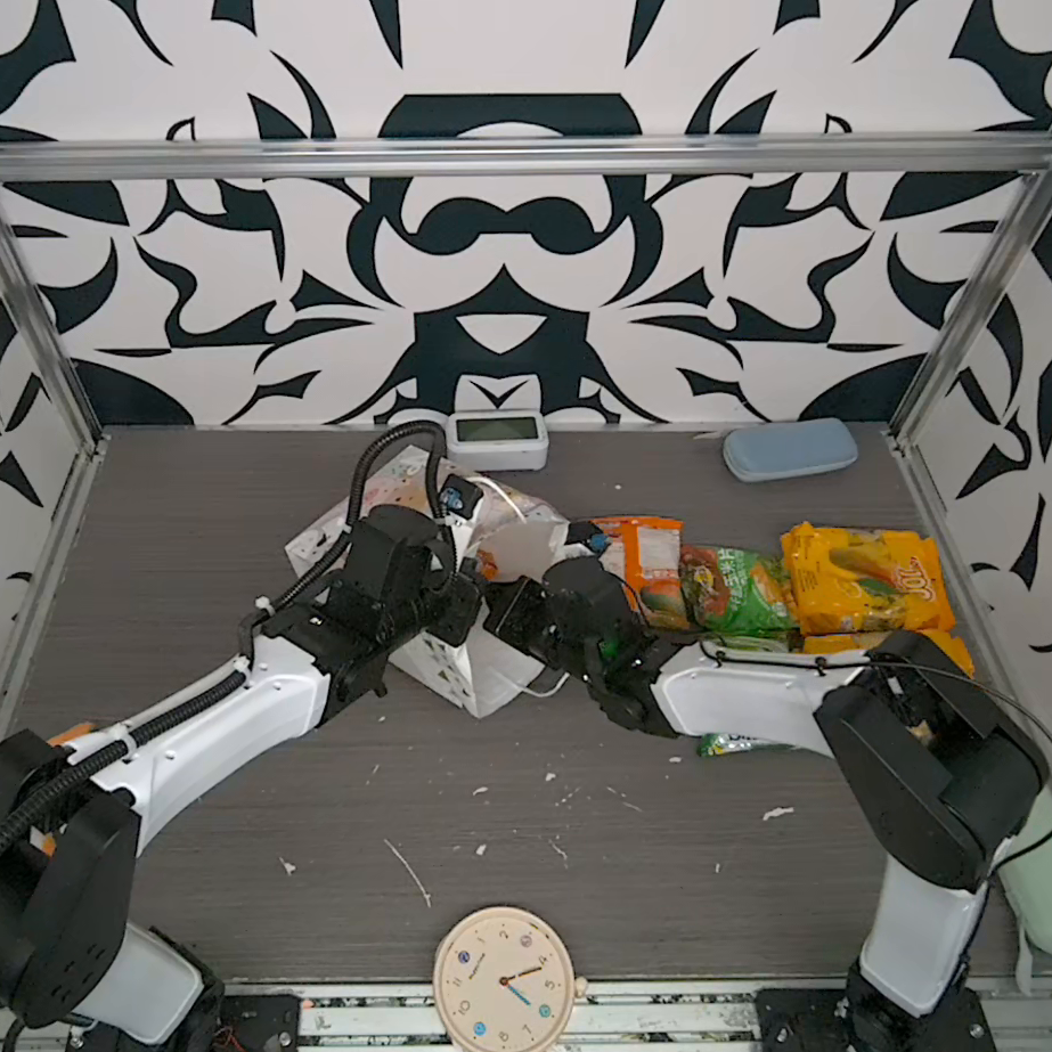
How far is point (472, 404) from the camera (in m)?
1.250
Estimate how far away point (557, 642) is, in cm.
81.5
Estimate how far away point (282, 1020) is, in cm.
76.0
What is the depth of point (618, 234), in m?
1.050
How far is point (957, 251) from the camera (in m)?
1.060
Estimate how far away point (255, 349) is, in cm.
117.9
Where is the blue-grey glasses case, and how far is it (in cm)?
(752, 453), 117.5 cm
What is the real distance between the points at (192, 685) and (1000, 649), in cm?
98.4
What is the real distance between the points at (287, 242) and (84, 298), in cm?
28.3
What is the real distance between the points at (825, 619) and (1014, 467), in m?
0.316
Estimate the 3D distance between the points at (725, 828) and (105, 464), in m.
0.927
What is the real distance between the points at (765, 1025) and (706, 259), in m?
0.834
